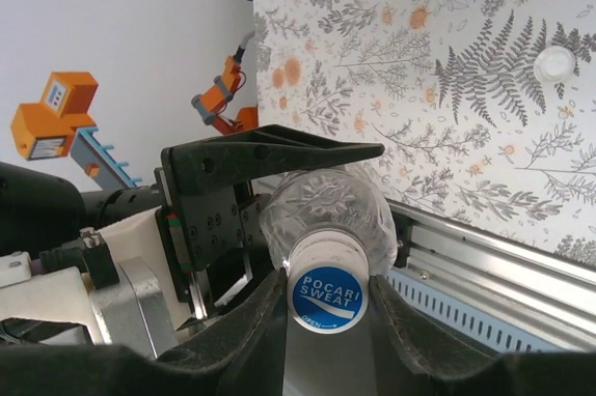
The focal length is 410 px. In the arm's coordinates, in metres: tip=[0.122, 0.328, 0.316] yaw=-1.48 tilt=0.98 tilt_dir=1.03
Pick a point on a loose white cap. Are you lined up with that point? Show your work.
Loose white cap: pixel (557, 62)
Spot straight below the gripper: (329, 280)
Error right in the picture ~ -0.062 m, ignoring height (the point only appears right of the landing spot because of the viewpoint)
Error up in the picture ~ 0.084 m
Picture right, in the arm's axes = (cos(yaw), sin(yaw)) = (cos(-1.48), sin(-1.48)) = (0.091, -0.996)
Picture up, in the arm's axes = (-sin(yaw), cos(yaw)) = (0.996, 0.091)
Move = error right * picture right + error up * picture up = -0.062 * (0.091, -0.996) + 0.084 * (0.996, 0.091) = (0.078, 0.069) m
Target = tip + move = (0.122, 0.328) + (0.078, 0.069) = (0.200, 0.397) m
Length of the move = sqrt(0.078**2 + 0.069**2) = 0.104 m
Lined up (within 0.02 m)? 0.104 >= 0.02, so no
